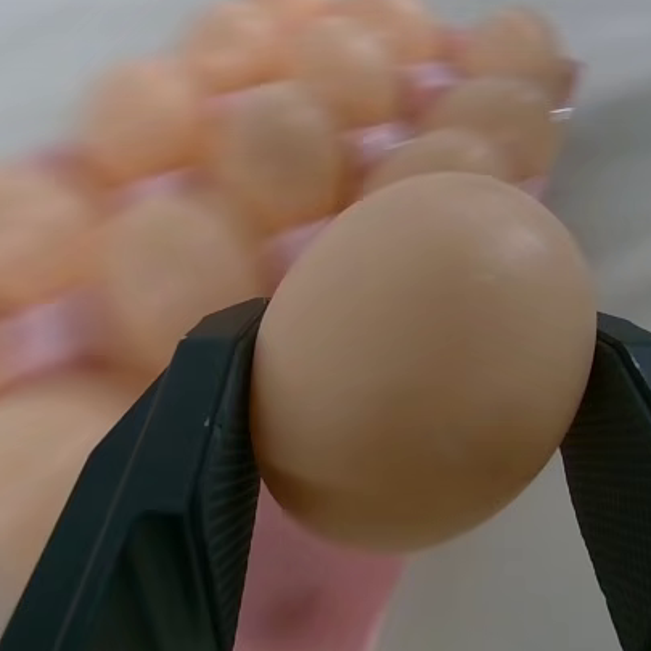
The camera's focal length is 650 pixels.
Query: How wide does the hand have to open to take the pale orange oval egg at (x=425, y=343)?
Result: ~0.040 m
